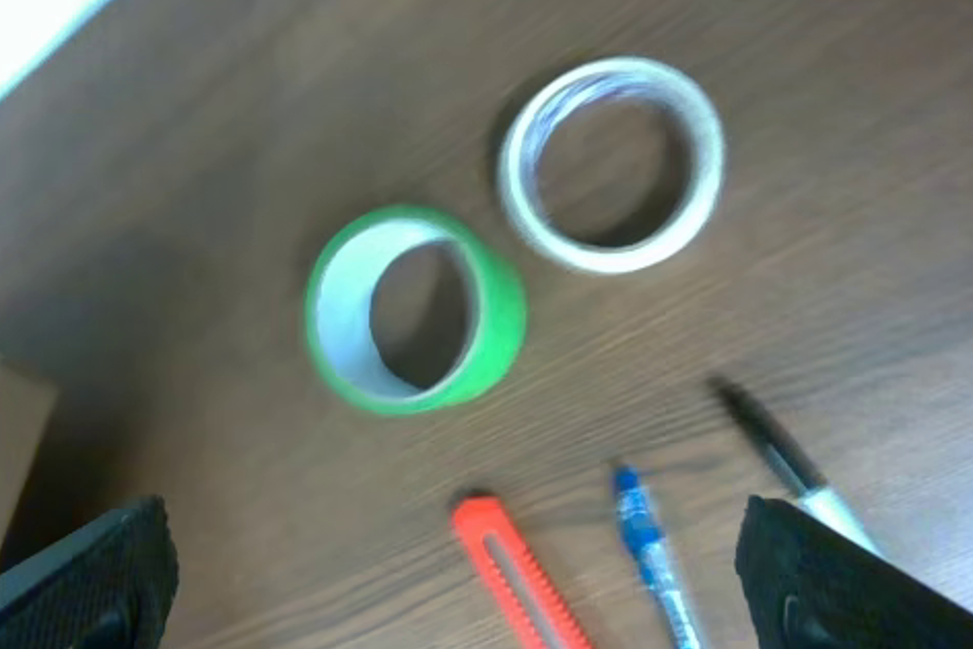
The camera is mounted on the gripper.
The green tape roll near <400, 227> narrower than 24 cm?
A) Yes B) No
A
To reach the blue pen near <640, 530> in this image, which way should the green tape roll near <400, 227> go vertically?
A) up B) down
B
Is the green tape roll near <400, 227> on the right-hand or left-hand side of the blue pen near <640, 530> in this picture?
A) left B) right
A
